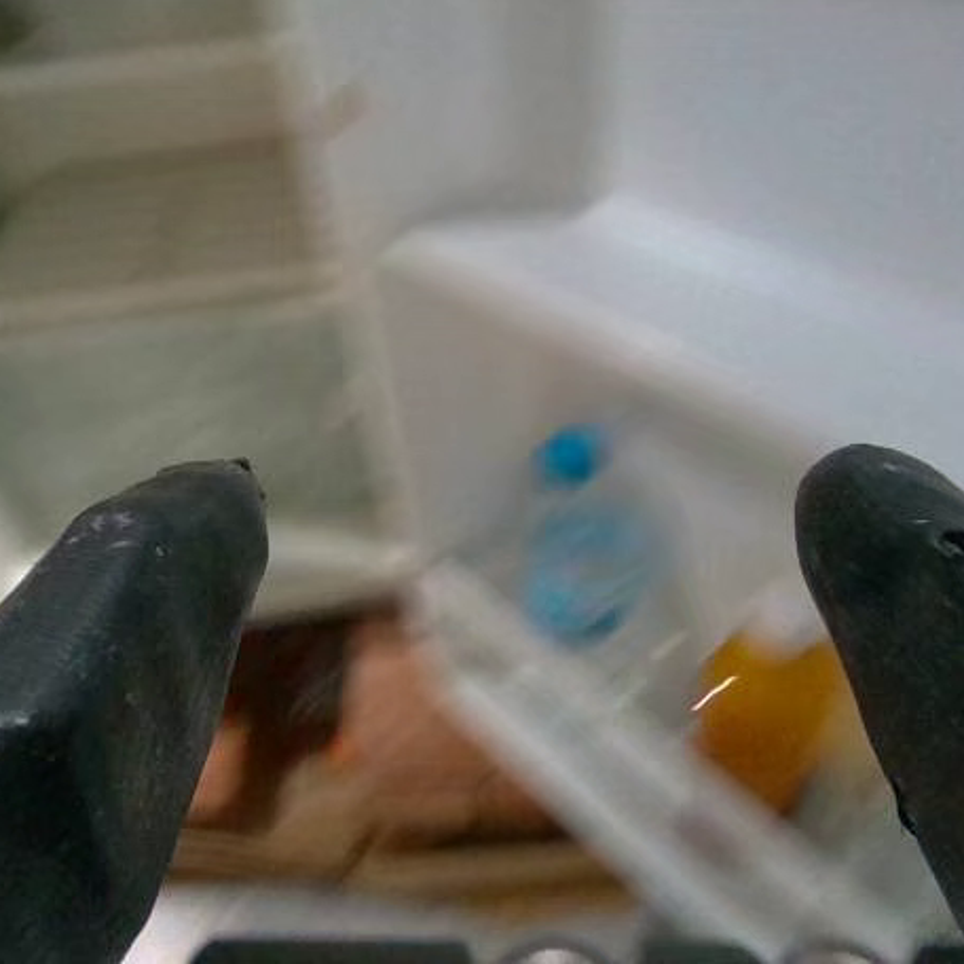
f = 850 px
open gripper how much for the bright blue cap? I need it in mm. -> 37 millimeters
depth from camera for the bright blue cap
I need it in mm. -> 428 millimeters
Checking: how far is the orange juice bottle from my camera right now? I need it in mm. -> 373 millimeters
